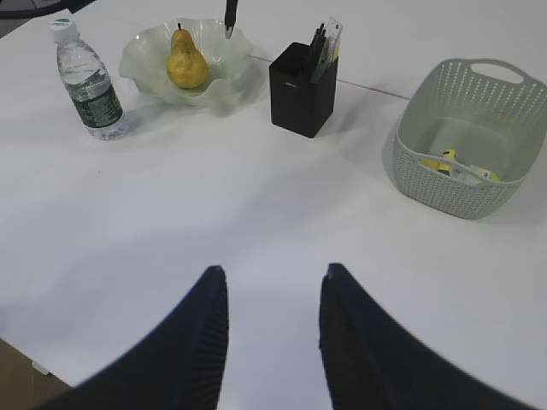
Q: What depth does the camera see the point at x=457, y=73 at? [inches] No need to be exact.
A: about 23 in
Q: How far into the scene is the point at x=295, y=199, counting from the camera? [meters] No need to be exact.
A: about 0.56 m
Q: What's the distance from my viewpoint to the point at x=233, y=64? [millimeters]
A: about 730 mm
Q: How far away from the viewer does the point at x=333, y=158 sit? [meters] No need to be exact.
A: about 0.60 m
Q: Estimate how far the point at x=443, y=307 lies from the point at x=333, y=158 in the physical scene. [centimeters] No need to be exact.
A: about 25 cm
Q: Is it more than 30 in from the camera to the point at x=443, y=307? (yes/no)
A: no
